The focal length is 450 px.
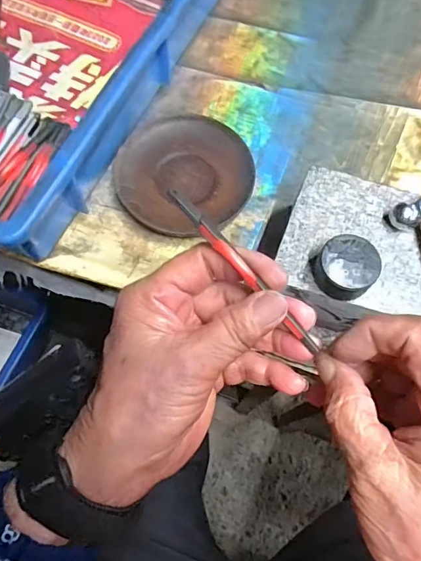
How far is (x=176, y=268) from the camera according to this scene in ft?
0.703

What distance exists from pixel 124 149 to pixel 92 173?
0.114 ft

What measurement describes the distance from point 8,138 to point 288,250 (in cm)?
23.5

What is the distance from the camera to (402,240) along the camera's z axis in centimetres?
30.5

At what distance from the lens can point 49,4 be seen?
46.0 centimetres

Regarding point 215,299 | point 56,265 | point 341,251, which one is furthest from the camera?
point 56,265

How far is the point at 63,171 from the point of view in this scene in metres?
0.307

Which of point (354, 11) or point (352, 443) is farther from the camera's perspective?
point (354, 11)

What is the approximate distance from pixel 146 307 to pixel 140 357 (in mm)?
25

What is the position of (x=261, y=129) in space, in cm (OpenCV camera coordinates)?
(4.6, -13.5, 40.8)

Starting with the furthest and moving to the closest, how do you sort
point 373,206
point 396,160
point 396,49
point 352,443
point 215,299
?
point 396,49
point 396,160
point 373,206
point 215,299
point 352,443

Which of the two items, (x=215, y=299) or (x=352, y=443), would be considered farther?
(x=215, y=299)

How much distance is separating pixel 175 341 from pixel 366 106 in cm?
33.6

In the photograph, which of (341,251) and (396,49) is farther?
(396,49)

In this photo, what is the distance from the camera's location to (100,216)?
379 mm

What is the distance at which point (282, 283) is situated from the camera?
0.693 ft

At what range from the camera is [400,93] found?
1.406 ft

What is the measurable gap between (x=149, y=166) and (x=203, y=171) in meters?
0.046

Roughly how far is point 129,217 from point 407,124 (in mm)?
268

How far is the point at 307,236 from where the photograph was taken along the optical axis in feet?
1.002

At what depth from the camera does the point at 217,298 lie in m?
0.226

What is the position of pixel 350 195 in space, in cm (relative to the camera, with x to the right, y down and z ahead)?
(9.9, -6.0, 31.9)

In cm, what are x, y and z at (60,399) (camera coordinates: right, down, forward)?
(-7.2, 5.7, 21.5)
